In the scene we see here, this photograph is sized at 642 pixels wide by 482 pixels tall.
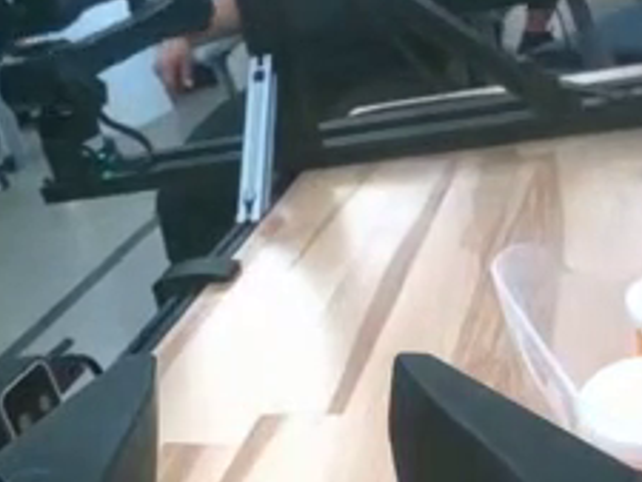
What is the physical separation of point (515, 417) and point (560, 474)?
0.041 ft

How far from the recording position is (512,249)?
1.915ft

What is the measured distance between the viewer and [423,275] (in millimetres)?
584

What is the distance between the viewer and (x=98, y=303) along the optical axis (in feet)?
9.49

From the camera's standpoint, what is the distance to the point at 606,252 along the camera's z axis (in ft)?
1.85

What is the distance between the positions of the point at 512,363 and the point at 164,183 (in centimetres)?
50.7

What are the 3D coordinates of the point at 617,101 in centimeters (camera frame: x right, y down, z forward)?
(22.4, -10.8, 74.9)

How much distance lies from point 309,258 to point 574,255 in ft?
0.57

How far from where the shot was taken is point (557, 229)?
605 mm

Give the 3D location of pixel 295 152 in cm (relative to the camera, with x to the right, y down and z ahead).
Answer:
(-2.5, -7.8, 82.1)

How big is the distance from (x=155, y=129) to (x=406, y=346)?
0.52 m

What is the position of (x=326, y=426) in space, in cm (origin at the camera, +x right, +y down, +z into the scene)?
(0.1, 8.9, 45.2)

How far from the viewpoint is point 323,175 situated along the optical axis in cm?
81.1

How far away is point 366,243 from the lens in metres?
0.65

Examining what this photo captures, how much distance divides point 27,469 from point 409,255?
0.55 meters

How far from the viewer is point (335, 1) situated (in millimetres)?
807

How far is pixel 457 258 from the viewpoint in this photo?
23.47 inches
